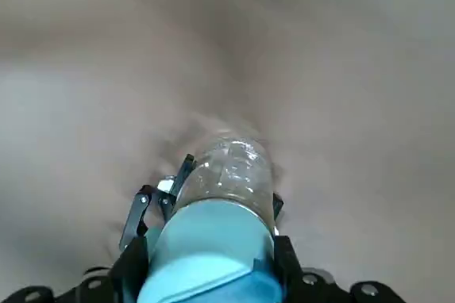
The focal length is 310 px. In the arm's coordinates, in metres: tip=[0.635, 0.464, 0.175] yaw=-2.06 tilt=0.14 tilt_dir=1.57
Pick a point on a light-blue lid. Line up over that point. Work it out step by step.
Light-blue lid: pixel (211, 264)
Where the gripper would land: (211, 246)
Offset right in the picture ≈ 0.006 m
Offset up in the picture ≈ 0.012 m (as if seen from straight overhead; perspective puts the point's pixel below the landing spot)
Picture right, in the arm's axes = (cos(yaw), sin(yaw)) = (cos(-2.06), sin(-2.06)) = (-0.470, -0.883)
Picture up, in the arm's axes = (-sin(yaw), cos(yaw)) = (0.883, -0.470)
Move = offset right × picture right + offset up × picture up = 0.006 × (-0.470, -0.883) + 0.012 × (0.883, -0.470) = (0.008, -0.011) m
Target = tip + move = (0.635, 0.464) + (0.008, -0.011) = (0.643, 0.453) m
Length of the move = √(0.008² + (-0.011)²) = 0.014 m
Already lined up (within 0.02 m)? 0.014 < 0.02, so yes
